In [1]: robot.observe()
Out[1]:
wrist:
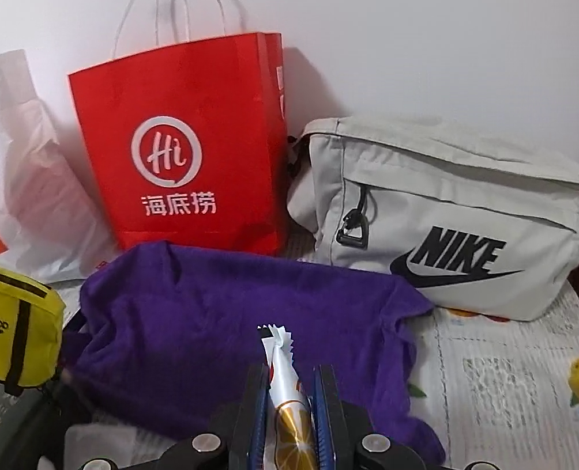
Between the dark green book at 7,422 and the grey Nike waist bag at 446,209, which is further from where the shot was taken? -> grey Nike waist bag
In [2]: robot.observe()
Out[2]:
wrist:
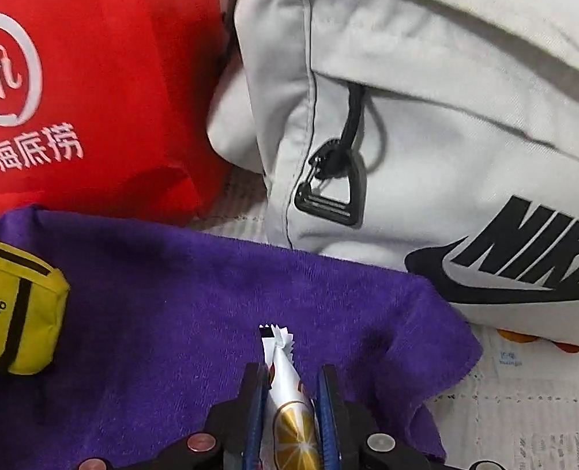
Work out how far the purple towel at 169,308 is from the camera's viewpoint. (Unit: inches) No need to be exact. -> 8
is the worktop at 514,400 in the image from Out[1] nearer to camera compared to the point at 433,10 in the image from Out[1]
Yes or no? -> Yes
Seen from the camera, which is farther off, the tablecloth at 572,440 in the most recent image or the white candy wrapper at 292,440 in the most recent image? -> tablecloth
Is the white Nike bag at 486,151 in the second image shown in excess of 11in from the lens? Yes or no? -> No
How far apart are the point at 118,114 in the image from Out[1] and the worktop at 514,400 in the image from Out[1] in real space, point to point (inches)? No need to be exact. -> 20
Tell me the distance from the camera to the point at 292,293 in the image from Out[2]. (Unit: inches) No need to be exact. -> 7
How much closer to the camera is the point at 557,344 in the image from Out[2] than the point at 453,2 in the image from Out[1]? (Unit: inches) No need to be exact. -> 7
